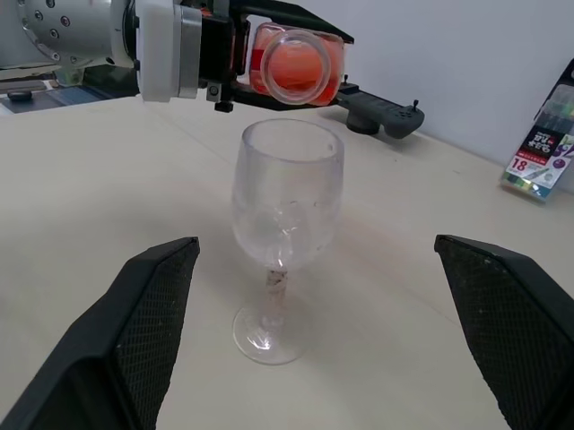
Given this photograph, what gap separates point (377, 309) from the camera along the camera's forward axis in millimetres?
323

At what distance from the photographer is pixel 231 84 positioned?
23.0 centimetres

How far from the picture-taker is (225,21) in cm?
20.7

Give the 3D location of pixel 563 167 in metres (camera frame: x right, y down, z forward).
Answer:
(0.394, -0.066, 0.489)

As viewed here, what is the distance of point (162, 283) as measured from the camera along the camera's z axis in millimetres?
77

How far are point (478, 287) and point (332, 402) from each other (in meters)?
0.203

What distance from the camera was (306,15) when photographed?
8.72 inches

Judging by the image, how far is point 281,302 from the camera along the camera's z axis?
0.298 meters

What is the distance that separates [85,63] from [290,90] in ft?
0.489

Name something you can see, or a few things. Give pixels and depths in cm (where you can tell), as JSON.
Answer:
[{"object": "orange-red drink", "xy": [295, 64], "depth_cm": 20.2}, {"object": "wine glass", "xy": [288, 193]}]

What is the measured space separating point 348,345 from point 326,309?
0.039 meters

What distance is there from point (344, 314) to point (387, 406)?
0.082 m

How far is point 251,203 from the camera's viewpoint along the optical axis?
8.62 inches

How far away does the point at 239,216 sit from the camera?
0.762 feet

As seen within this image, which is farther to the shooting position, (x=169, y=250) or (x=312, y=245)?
(x=312, y=245)

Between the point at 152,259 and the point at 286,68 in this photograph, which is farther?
the point at 286,68

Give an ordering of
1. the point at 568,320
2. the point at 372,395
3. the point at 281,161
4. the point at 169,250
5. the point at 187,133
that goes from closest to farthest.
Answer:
the point at 568,320 < the point at 169,250 < the point at 281,161 < the point at 372,395 < the point at 187,133

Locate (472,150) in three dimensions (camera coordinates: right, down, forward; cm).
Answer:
(34.8, -11.9, 64.4)
